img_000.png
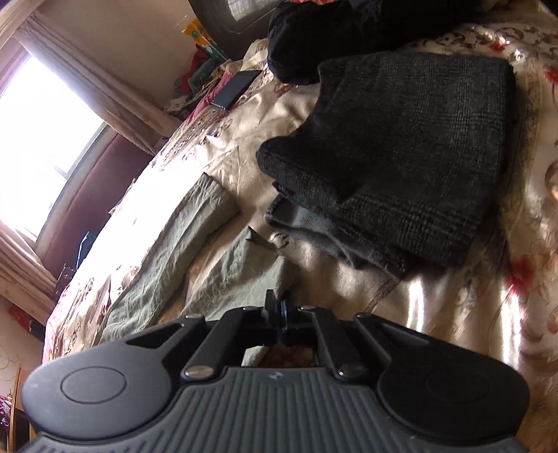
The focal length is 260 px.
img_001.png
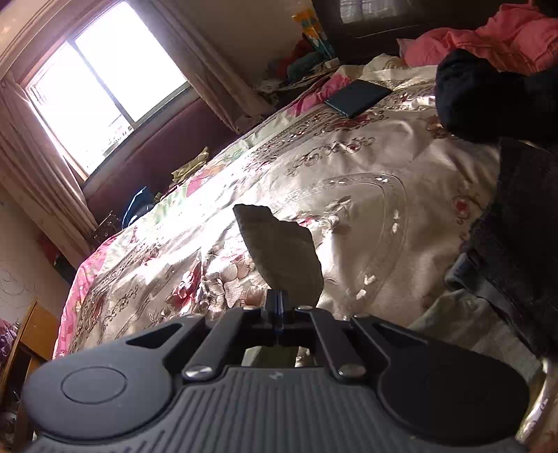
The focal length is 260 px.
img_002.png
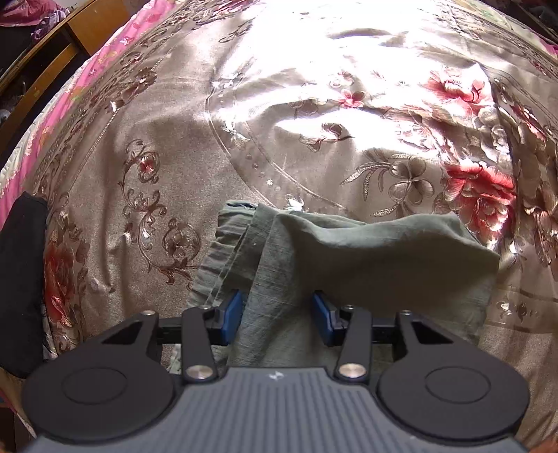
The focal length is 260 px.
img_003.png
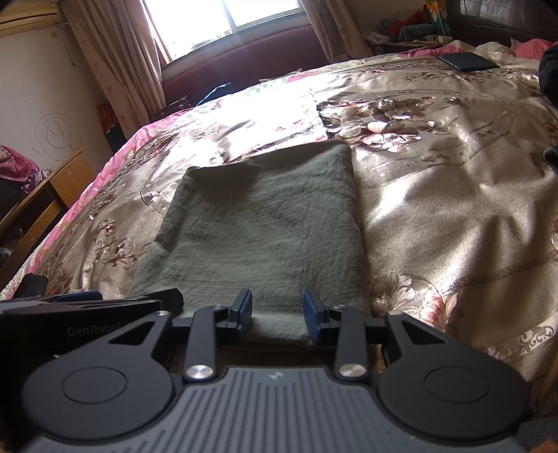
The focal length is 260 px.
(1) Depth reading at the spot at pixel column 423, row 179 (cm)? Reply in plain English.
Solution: The depth is 22.3 centimeters.
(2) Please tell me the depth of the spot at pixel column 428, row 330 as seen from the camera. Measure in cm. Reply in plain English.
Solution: 7.0 centimeters or so.
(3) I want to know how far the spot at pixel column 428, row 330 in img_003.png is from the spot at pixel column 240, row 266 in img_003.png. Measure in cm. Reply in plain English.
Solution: 16.0 centimeters or so.
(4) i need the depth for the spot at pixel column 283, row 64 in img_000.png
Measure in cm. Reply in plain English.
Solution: That's 32.0 centimeters.
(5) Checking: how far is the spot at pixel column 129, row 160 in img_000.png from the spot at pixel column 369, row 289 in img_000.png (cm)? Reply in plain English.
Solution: Just about 210.8 centimeters.
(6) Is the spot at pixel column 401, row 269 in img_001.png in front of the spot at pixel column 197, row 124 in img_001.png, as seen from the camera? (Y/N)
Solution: Y.
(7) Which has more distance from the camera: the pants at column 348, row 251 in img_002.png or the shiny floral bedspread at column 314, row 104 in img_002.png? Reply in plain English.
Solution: the shiny floral bedspread
